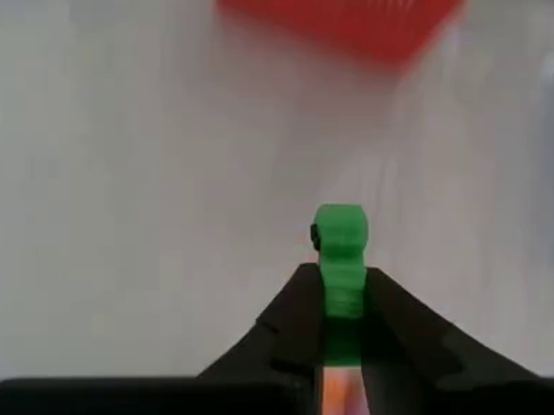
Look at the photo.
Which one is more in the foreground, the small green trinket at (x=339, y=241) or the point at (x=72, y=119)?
the small green trinket at (x=339, y=241)
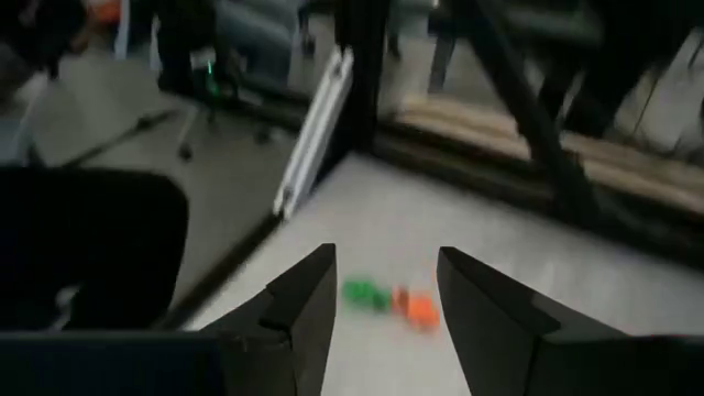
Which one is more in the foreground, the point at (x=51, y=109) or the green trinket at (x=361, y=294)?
the green trinket at (x=361, y=294)
